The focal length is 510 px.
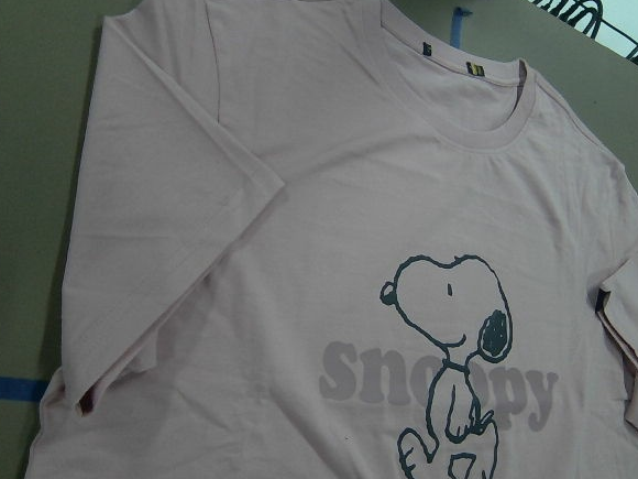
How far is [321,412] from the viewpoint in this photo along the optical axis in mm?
306

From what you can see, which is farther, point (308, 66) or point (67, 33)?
point (308, 66)

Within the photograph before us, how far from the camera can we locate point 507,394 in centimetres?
37.9

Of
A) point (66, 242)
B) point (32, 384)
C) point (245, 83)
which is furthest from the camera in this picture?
point (245, 83)

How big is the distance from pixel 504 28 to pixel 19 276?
0.446 meters

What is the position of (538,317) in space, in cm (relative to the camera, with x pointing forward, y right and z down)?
(41.3, 17.7, 6.3)

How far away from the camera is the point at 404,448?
32.8 cm

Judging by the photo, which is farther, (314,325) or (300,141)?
(300,141)

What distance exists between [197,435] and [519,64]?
1.368 feet

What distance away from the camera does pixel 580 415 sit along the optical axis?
0.410 meters

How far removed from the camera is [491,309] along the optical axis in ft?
1.281

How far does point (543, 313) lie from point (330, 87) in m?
0.248

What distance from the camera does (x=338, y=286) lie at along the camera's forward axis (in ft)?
1.088

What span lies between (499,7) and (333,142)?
252 millimetres

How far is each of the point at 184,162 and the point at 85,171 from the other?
0.054m

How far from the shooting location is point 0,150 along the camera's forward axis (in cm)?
25.8

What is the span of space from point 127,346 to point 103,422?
0.038 m

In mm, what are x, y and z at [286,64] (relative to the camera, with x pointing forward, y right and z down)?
(352, -22, -120)

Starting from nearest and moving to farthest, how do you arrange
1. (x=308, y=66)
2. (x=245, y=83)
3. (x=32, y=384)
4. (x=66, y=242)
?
(x=32, y=384)
(x=66, y=242)
(x=245, y=83)
(x=308, y=66)

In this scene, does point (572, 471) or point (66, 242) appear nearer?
point (66, 242)

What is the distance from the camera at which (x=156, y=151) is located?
0.969ft

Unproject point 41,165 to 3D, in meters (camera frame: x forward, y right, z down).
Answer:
(0.266, -0.144, -0.038)

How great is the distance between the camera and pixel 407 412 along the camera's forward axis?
1.099ft
